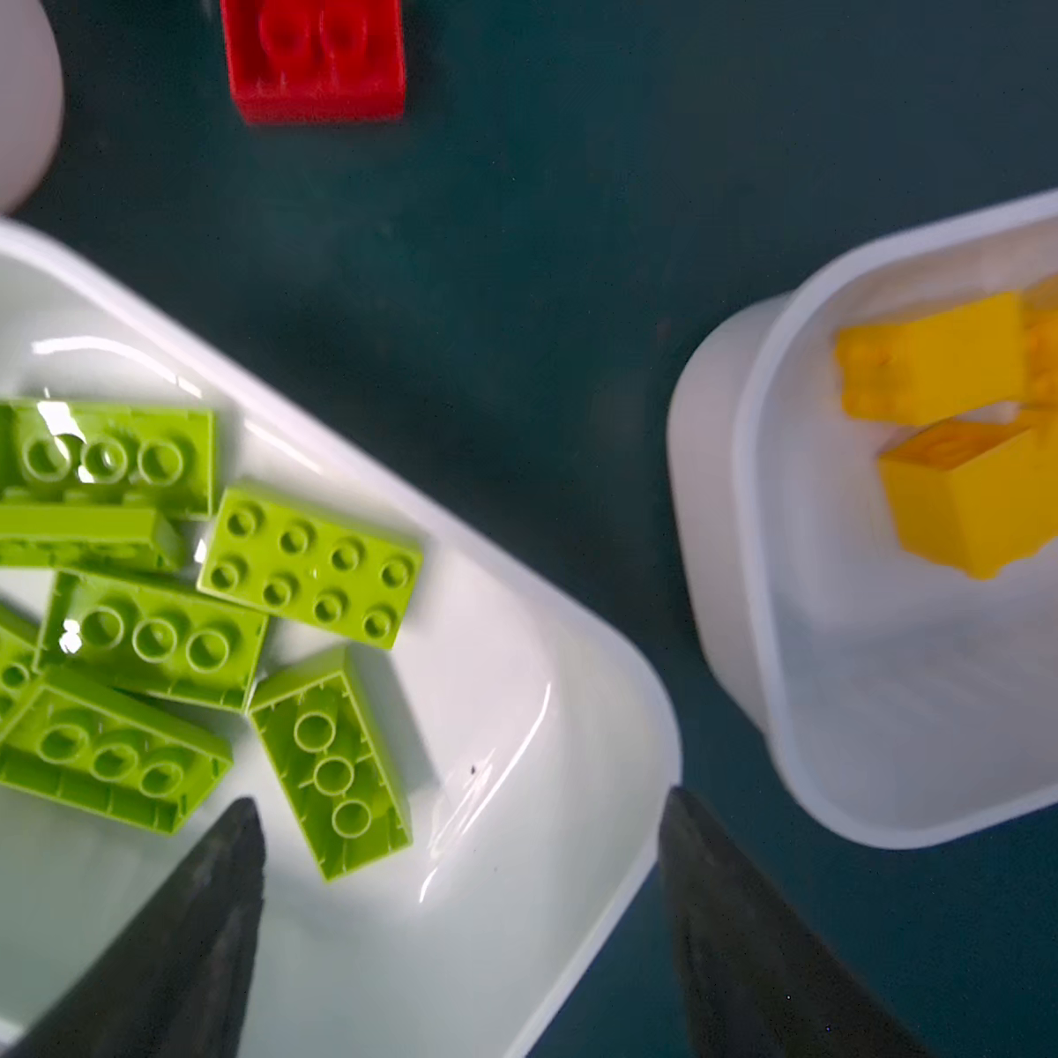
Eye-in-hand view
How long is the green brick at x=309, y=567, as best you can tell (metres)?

around 0.063m

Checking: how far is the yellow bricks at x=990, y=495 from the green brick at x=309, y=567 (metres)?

around 0.225m

